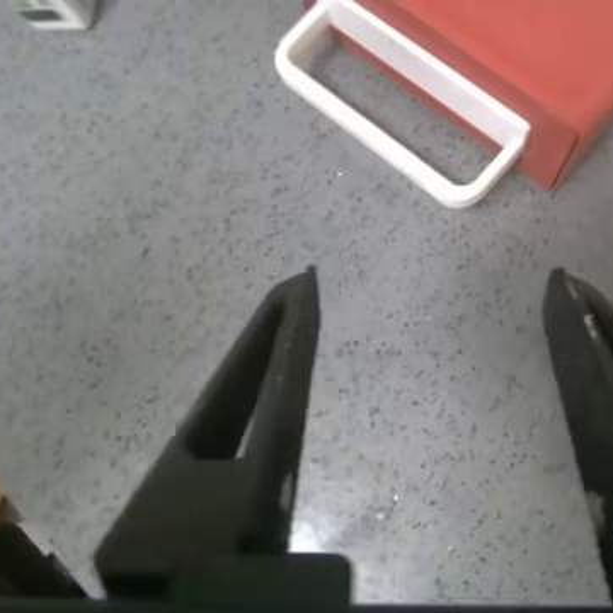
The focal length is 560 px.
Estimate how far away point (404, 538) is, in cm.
30.3
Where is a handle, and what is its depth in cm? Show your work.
Pixel: (383, 48)
Opposite edges: (365, 145), (431, 55)
Apparent size = sqrt((431 - 365)^2 + (145 - 55)^2) = 112 px
Real size ≈ 5.8 cm
Distance from the camera = focal length * real size / apparent size = 560 * 5.8 / 112 = 29.0 cm
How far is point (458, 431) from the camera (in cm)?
31.2
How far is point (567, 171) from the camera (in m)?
0.317
